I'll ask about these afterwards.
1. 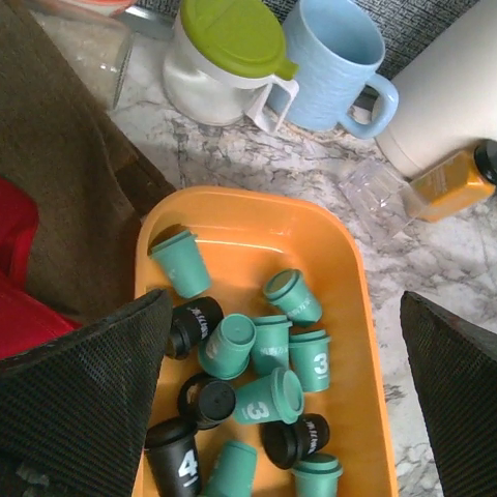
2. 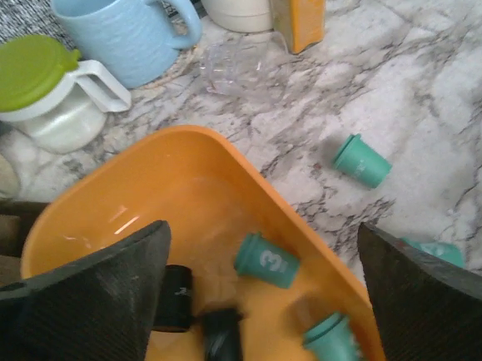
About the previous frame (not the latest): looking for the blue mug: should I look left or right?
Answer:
Right
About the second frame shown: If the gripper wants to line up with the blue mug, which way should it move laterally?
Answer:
Left
